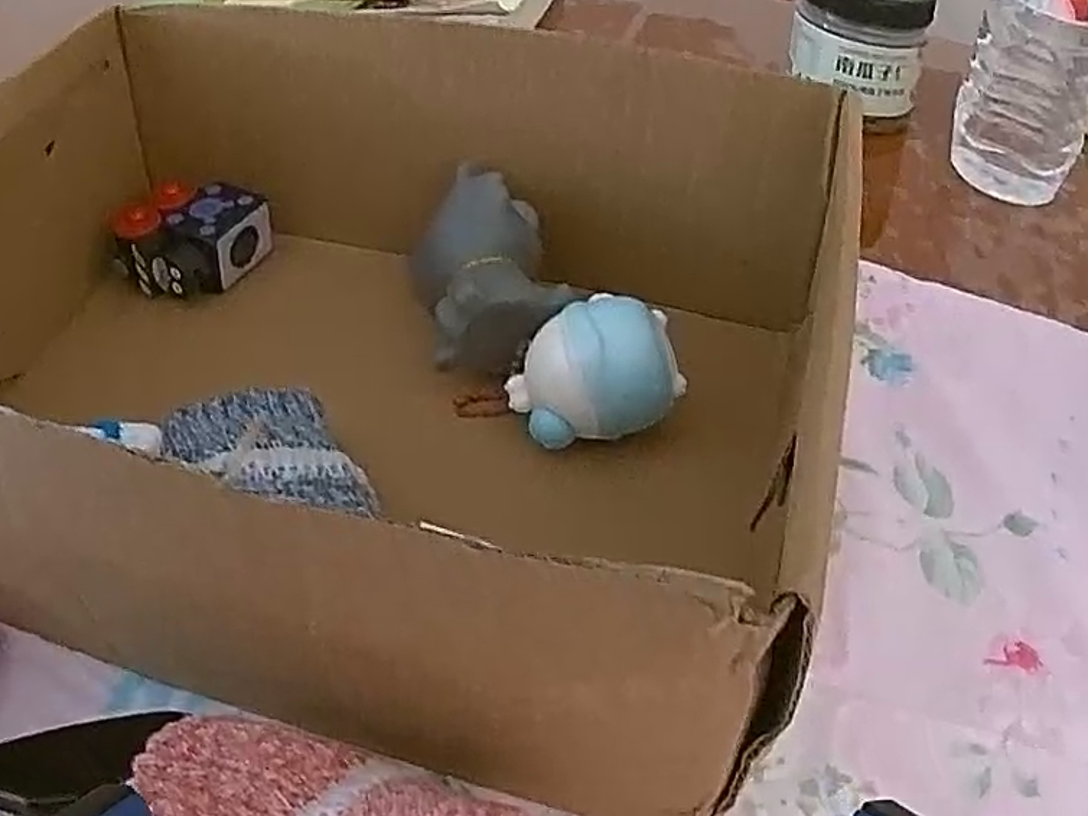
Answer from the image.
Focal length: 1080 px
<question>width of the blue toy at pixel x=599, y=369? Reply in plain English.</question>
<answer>Something like 5.4 cm.</answer>
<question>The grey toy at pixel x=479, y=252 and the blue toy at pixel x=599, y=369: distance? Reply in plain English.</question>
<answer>~6.8 cm</answer>
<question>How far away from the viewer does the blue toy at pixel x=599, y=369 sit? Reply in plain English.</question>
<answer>Close to 32.1 cm.</answer>
